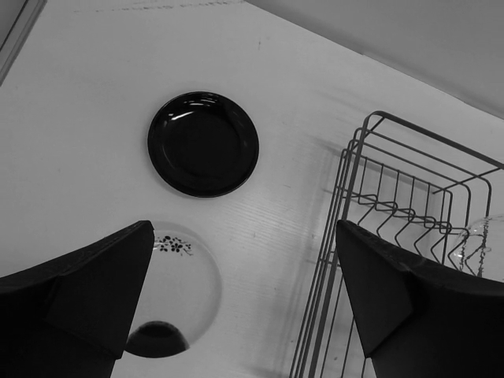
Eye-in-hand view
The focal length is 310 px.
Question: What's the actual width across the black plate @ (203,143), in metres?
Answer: around 0.153 m

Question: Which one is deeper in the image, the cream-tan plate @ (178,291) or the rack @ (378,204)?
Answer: the rack

